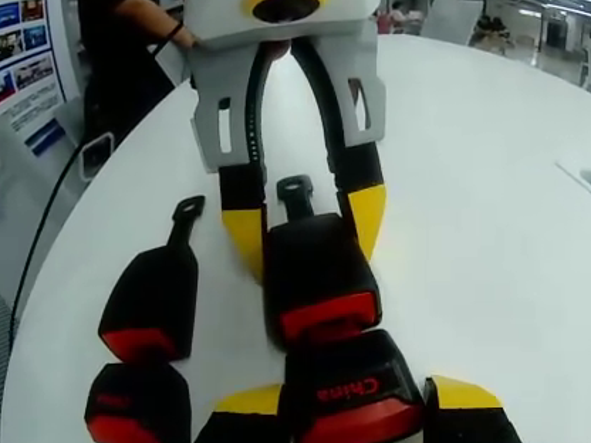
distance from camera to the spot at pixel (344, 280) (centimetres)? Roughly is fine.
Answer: 13cm
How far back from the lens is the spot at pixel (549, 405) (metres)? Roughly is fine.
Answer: 0.08m
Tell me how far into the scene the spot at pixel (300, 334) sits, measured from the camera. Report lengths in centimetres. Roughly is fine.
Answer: 13cm
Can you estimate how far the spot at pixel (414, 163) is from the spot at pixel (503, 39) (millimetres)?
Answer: 4982mm
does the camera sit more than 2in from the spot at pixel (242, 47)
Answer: yes
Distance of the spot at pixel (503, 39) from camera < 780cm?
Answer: yes
